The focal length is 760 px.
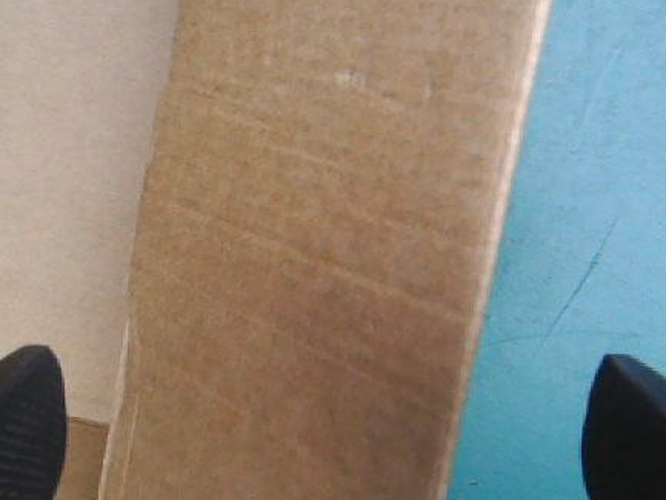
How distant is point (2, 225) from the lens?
0.825ft

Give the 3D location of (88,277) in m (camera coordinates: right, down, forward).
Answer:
(-0.081, 0.009, 0.253)

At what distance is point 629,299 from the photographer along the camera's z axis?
0.243 meters

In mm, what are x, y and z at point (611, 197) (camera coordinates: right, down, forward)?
(86, -16, 239)

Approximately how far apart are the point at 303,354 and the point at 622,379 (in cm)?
5.9

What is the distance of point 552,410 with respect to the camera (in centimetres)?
25.0

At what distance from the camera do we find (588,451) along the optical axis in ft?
0.407

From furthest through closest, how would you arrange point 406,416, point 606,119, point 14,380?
point 606,119 > point 406,416 > point 14,380

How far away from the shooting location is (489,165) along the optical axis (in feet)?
0.388

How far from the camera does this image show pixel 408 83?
0.424 feet

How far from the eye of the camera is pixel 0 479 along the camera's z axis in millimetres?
102

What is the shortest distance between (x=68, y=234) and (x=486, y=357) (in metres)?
0.143

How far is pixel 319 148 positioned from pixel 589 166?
0.410 feet

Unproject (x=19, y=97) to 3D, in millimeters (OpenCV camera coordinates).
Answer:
(-102, -50, 245)

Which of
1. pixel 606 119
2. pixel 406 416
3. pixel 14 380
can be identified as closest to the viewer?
pixel 14 380

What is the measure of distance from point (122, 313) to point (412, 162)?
6.11 inches

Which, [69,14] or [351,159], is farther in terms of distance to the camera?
[69,14]

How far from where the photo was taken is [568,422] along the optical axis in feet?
0.821

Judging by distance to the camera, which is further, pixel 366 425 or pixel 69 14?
pixel 69 14

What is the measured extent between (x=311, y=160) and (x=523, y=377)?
13.5cm

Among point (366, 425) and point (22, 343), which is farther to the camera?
point (22, 343)

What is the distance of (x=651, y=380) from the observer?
0.111 meters
